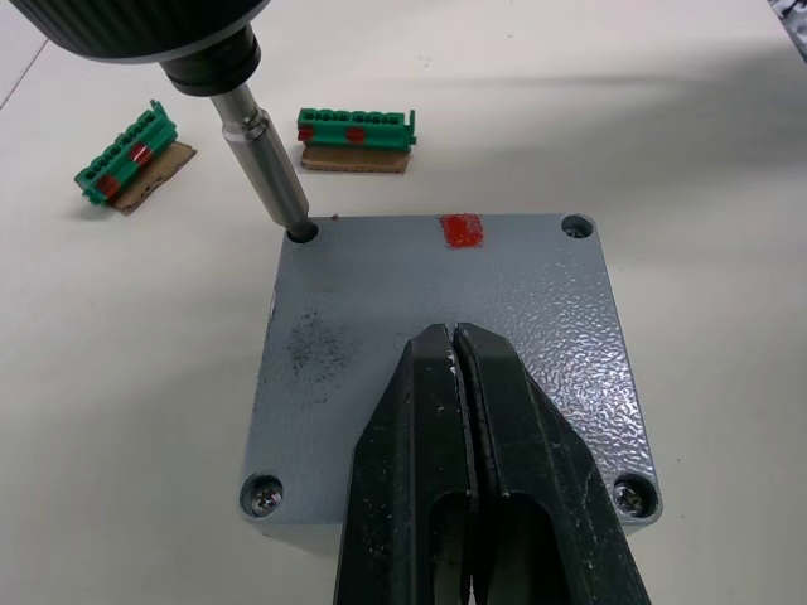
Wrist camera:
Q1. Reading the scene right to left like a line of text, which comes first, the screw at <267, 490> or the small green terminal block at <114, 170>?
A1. The screw.

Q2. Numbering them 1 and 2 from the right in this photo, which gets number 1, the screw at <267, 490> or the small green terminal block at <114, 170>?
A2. The screw.

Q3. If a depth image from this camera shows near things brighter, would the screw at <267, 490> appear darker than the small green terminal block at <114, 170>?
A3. No.

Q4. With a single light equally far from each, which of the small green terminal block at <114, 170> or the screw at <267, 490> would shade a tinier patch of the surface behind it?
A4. The screw.

